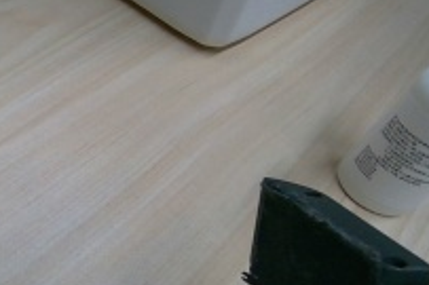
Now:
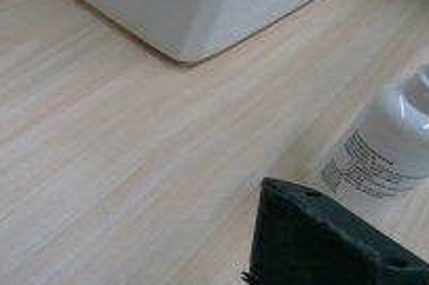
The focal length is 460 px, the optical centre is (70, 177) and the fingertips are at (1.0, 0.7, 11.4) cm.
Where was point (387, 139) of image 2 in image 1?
out of view
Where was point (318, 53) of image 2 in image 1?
[347, 38]
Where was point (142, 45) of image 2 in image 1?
[167, 29]
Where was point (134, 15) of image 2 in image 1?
out of view
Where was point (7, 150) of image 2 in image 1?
[33, 134]
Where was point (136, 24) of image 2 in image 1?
[160, 7]
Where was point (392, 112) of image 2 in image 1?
out of view
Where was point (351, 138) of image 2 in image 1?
[390, 123]
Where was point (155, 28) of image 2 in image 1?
[180, 12]
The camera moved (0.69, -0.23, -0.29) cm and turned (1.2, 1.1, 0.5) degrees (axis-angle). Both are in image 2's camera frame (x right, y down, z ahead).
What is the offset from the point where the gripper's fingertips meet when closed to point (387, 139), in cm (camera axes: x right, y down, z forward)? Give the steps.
In image 1: out of view, so can't triangulate
Depth ≈ 15.0 cm
Right of the camera ≈ 10.5 cm
Down from the camera ≈ -1.3 cm
From the fingertips = (right, down, depth) - fingertips = (10.5, -1.3, 15.0) - (1.0, 0.7, 11.4) = (9.5, -2.0, 3.6) cm
Between the fingers? no
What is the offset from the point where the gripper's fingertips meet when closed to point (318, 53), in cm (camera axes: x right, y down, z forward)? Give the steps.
In image 1: (347, 38)
Lens distortion: small, but the parallax is too slight for a reliable depth
Depth ≈ 25.8 cm
Right of the camera = (x - centre x) × depth / focal length = (318 - 70) × 25.8 / 460 = 13.9 cm
Down from the camera = (y - centre y) × depth / focal length = (53 - 177) × 25.8 / 460 = -7.0 cm
From the fingertips = (right, down, depth) - fingertips = (13.9, -7.0, 25.8) - (1.0, 0.7, 11.4) = (12.9, -7.7, 14.4) cm
Between the fingers? no
